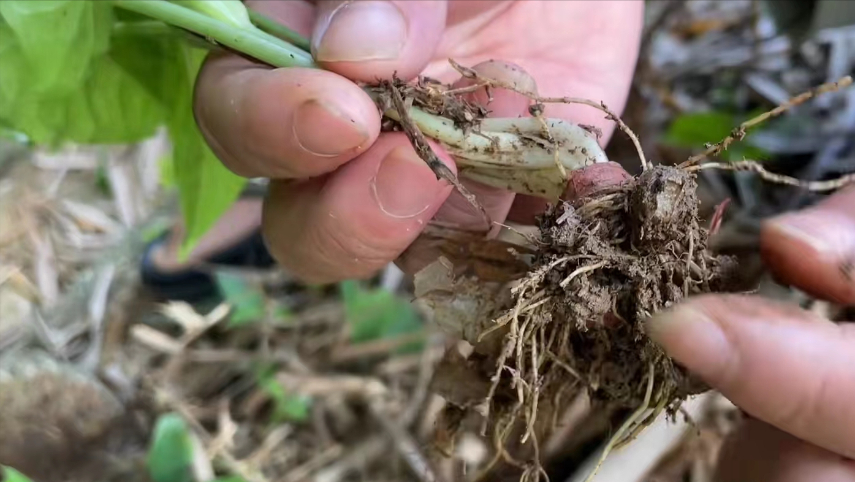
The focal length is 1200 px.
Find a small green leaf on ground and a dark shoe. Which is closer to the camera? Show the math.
Small green leaf on ground: pixel (711, 133), depth ≈ 69.6 cm
Dark shoe: pixel (201, 278), depth ≈ 79.5 cm
Comparison: 69.6 < 79.5
Closer: small green leaf on ground
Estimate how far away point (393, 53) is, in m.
0.49
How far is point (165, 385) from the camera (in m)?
0.71
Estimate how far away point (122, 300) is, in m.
0.78
